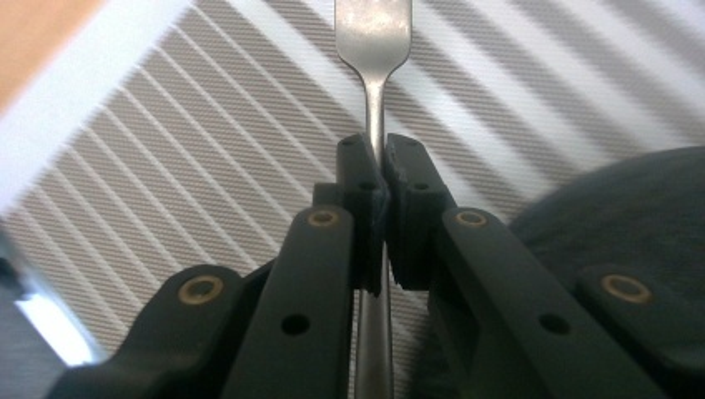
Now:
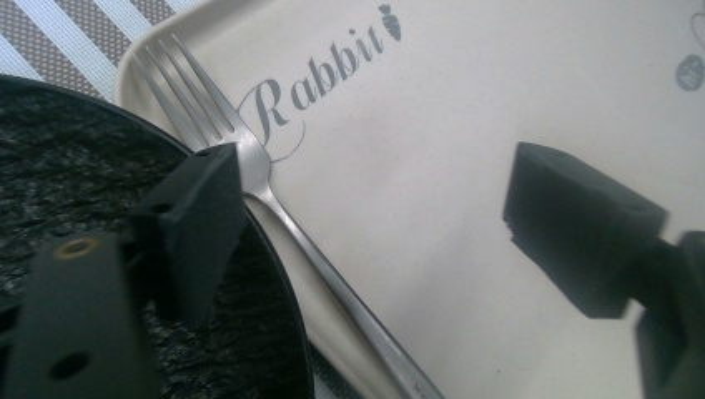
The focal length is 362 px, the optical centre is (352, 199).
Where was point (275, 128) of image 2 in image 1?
out of view
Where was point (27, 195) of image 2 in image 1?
out of view
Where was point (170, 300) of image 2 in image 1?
on the gripper
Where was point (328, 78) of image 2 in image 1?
out of view
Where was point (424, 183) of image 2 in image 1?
out of view
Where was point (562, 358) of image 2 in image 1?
out of view
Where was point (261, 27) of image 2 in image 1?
out of view
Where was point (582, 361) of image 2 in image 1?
out of view
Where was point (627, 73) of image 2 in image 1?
out of view
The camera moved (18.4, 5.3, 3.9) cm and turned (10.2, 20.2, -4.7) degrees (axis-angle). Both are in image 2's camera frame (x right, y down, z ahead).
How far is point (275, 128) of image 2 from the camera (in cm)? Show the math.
In image 1: out of view, so can't triangulate
Depth ≈ 15.0 cm
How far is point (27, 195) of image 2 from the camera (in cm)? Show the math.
In image 1: out of view, so can't triangulate
Depth ≈ 11.2 cm
